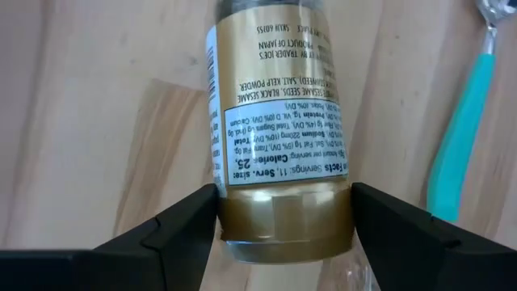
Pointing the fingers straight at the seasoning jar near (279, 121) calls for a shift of 3 mm to the left and 33 mm up.
